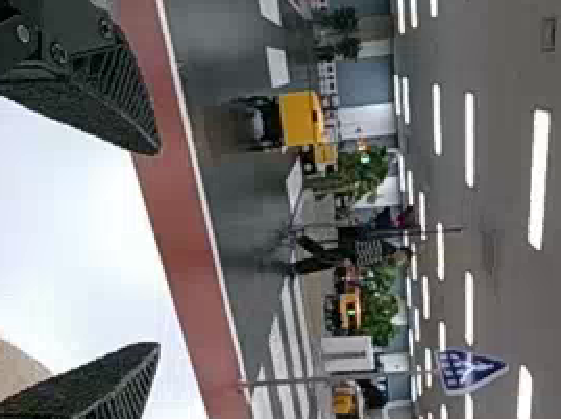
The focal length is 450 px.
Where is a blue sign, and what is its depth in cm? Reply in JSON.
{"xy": [468, 370], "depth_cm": 330.1}
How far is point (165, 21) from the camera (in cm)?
280.0
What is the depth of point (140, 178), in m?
2.25
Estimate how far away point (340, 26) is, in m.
14.01
